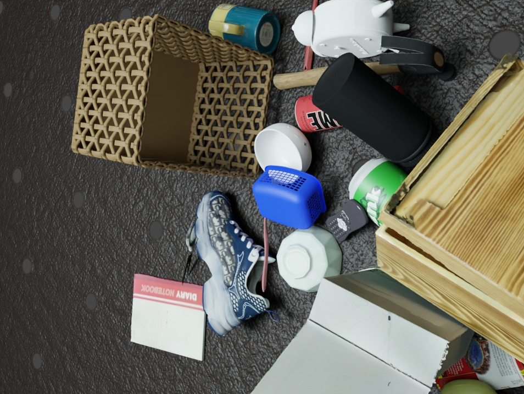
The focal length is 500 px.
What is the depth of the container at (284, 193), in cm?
85.4
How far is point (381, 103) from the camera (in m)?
0.69
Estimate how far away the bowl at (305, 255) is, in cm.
86.0
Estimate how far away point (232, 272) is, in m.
0.87
